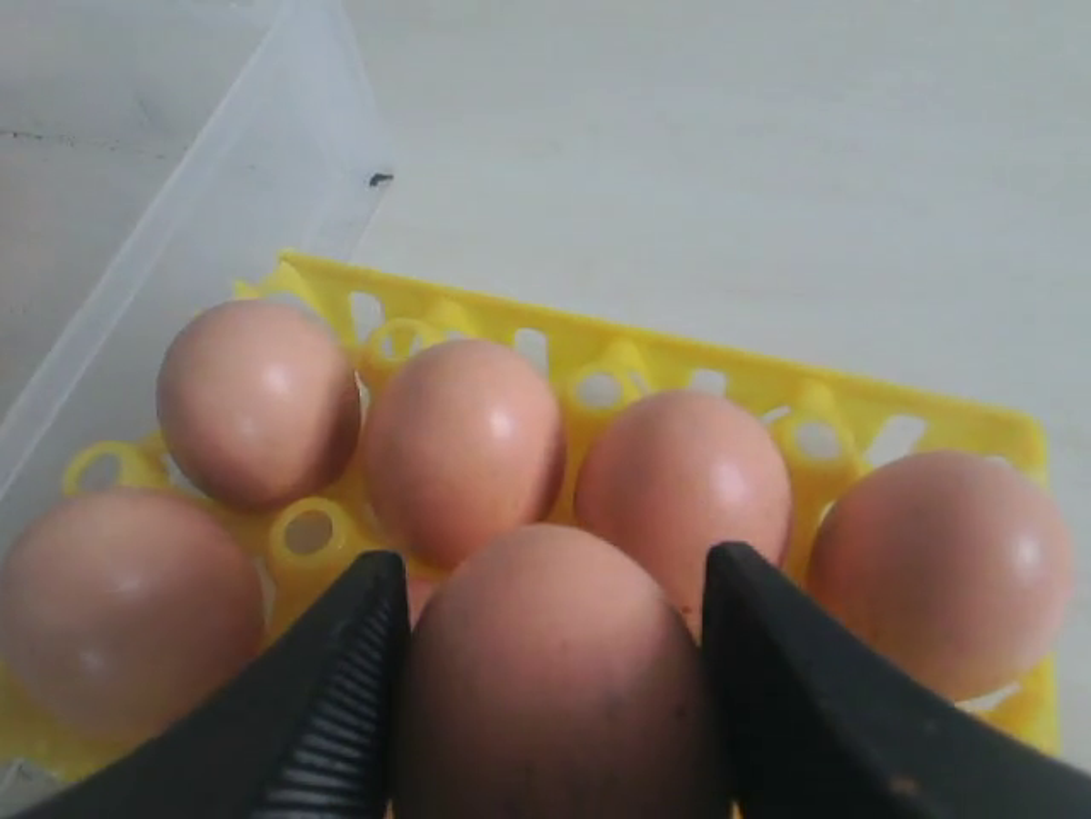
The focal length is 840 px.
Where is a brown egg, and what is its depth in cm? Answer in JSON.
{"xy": [554, 695], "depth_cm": 8.8}
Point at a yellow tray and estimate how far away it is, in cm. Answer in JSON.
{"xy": [831, 435], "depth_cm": 17.6}
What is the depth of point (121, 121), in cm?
29.3
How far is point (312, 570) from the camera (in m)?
0.165
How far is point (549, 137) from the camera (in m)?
0.297
